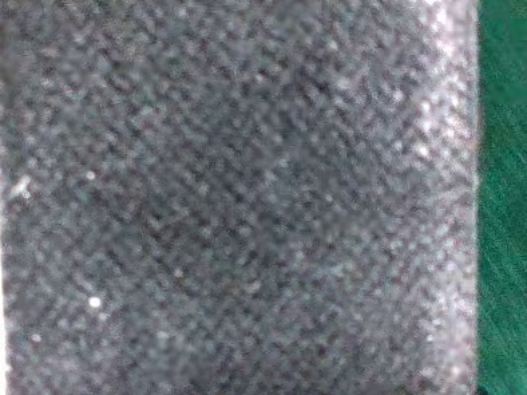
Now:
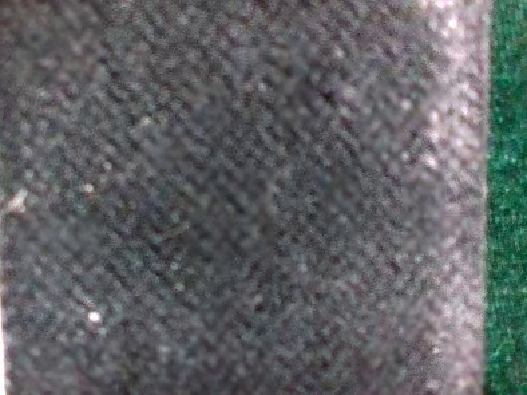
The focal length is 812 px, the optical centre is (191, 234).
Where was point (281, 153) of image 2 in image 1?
moved
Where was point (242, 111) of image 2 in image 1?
moved
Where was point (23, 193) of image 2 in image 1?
moved
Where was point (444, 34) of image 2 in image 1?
moved
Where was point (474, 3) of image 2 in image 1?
moved
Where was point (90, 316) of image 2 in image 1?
moved
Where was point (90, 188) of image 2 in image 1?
moved
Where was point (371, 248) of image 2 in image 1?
moved
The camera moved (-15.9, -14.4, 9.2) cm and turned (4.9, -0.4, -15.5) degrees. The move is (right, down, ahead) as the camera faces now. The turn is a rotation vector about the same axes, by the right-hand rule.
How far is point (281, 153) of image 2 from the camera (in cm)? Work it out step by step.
Same point in image 1: it moved, so can't triangulate
Depth ≈ 7.7 cm
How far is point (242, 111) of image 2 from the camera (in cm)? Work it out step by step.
Same point in image 1: it moved, so can't triangulate
Depth ≈ 7.7 cm
